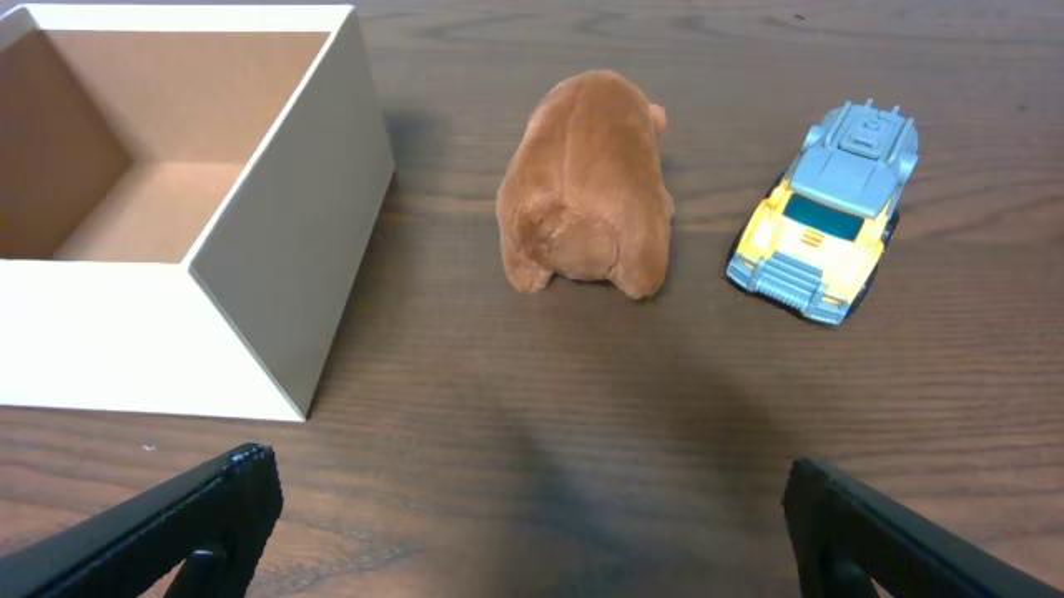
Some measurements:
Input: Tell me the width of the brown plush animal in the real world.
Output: 2.9 inches.
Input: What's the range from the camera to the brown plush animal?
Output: 9.1 inches.
